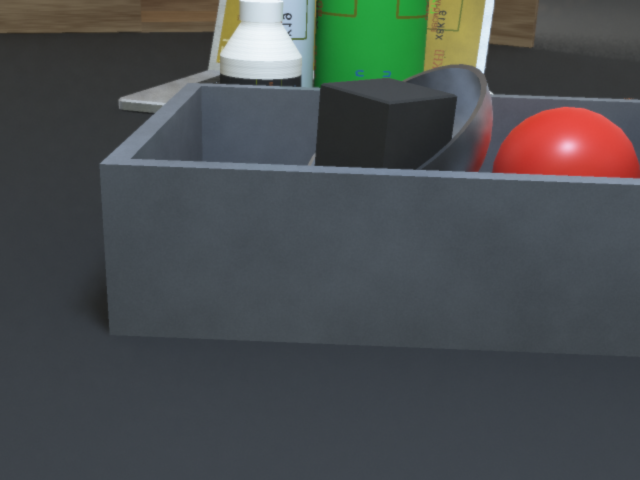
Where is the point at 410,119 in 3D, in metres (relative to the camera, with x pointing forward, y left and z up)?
(0.365, -0.040, 0.054)

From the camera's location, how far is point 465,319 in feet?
1.125

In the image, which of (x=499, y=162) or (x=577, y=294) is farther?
(x=499, y=162)

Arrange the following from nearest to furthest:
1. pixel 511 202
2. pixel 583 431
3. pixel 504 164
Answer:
pixel 583 431, pixel 511 202, pixel 504 164

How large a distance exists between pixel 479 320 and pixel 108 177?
16.3 cm

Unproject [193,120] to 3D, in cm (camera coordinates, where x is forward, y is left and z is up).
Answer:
(47.9, 7.4, 7.0)

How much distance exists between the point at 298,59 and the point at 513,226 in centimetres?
28.1

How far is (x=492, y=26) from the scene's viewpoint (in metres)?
1.431

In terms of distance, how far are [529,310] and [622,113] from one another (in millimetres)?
217

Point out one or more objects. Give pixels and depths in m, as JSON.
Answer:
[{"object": "block", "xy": [382, 124], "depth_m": 0.358}]

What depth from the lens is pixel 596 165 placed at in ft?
1.361

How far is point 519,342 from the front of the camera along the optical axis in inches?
13.62

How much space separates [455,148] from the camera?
35.8 centimetres

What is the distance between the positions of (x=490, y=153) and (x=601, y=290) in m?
0.191

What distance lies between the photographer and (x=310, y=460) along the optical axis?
10.62 inches

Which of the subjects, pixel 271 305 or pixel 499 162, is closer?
pixel 271 305

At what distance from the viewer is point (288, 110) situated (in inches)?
19.93

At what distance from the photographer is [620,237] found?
32.9 cm
